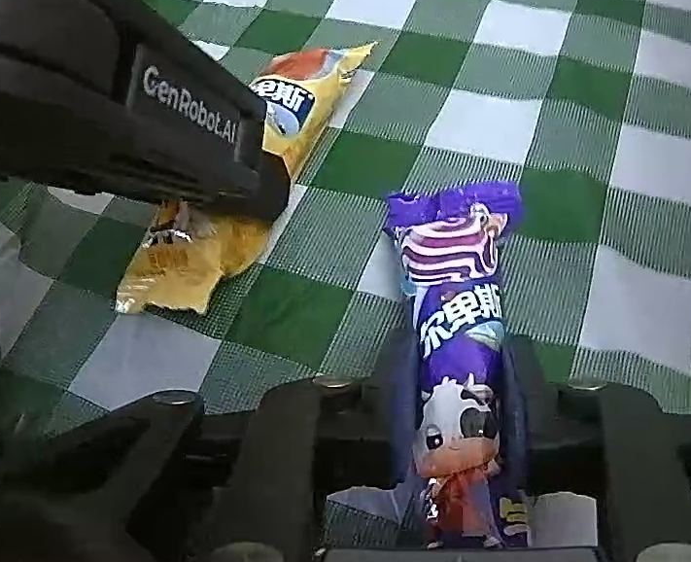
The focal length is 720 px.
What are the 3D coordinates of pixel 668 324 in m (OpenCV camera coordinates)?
(0.086, 0.013, 0.182)

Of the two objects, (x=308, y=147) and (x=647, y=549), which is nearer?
(x=647, y=549)

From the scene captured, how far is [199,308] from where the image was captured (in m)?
0.188

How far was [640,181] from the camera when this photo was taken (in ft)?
0.696

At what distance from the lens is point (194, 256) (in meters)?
0.184

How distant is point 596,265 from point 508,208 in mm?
31

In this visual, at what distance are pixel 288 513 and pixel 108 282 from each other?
158 millimetres

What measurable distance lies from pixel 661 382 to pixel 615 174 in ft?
0.240

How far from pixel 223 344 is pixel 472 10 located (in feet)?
0.550

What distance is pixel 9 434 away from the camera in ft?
0.615

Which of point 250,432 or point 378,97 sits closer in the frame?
point 250,432

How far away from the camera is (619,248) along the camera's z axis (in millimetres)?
199

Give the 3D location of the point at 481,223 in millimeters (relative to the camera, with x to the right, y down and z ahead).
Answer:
(31, -13, 166)

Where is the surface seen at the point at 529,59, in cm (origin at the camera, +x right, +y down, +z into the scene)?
(6.6, -8.0, 25.0)

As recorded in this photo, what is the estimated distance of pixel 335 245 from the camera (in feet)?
0.693

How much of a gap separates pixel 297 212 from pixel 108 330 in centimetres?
6.7

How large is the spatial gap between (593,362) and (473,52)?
13.2cm

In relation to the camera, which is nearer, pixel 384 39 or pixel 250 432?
pixel 250 432

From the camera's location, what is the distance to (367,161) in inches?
9.01

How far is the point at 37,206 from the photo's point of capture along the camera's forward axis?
227mm

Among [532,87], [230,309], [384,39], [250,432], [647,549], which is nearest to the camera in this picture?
[647,549]

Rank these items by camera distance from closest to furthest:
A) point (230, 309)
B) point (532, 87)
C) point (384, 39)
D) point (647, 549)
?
point (647, 549)
point (230, 309)
point (532, 87)
point (384, 39)

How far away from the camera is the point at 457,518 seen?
115 millimetres
